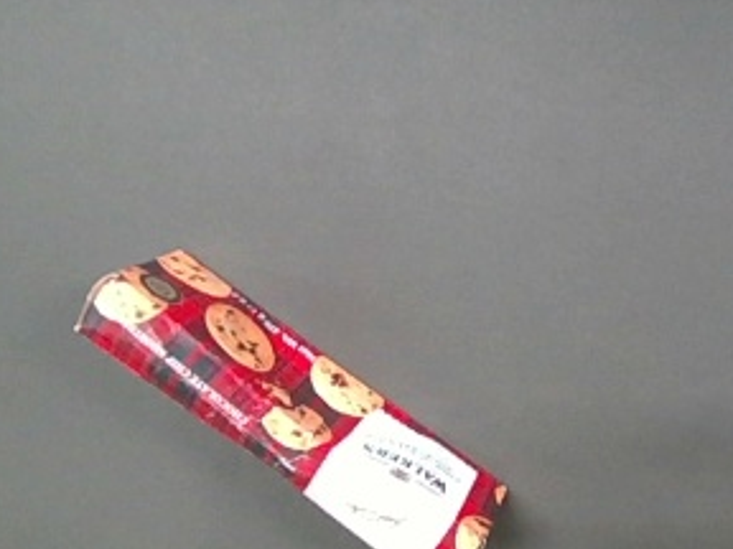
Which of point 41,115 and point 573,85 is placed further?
point 41,115

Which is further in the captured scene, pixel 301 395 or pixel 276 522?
pixel 276 522

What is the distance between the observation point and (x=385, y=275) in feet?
1.811

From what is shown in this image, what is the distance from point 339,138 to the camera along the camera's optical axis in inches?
21.63

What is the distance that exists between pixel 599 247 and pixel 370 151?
0.442ft

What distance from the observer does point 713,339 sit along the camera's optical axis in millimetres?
525

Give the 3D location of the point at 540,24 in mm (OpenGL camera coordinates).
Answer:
(93, 132, -526)

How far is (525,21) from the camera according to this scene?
52.7 centimetres

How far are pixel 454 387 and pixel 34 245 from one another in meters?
0.244

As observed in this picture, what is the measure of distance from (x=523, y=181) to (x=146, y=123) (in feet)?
0.675

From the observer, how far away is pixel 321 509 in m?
0.562

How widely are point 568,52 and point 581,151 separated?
0.171 feet

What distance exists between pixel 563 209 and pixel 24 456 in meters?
0.336

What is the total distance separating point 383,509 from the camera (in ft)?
1.605

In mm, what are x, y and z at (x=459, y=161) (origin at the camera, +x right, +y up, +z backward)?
(51, 61, -540)

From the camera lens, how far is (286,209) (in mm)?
557

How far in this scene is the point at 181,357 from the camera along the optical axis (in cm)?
50.1

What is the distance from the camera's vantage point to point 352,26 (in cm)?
54.3

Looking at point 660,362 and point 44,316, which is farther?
point 44,316

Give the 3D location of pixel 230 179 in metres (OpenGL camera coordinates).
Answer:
(-0.072, 0.051, -0.560)

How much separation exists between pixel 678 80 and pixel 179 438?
34.1 centimetres
